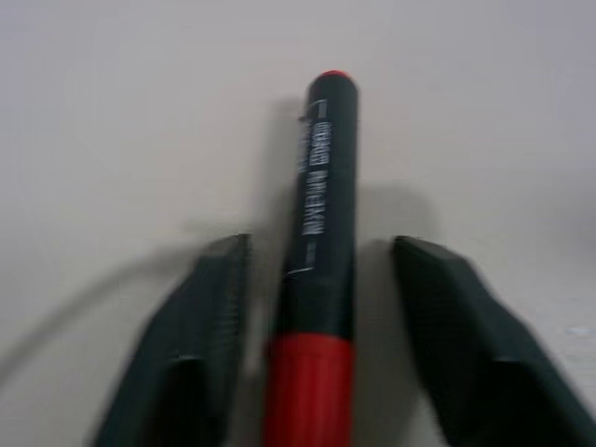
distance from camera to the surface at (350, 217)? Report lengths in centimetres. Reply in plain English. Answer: The camera is separated from the surface at (350, 217) by 9.6 centimetres.
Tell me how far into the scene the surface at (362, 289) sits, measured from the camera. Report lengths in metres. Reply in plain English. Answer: In this image, the depth of the surface at (362, 289) is roughly 0.097 metres.
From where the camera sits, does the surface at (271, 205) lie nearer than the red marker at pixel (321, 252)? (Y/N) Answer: N
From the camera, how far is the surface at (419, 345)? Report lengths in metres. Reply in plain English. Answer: Seen from the camera, the surface at (419, 345) lies at a depth of 0.084 metres.
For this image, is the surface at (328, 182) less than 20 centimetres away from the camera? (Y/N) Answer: Y
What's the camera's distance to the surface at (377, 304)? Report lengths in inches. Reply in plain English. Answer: Looking through the camera, the surface at (377, 304) is about 3.7 inches away.
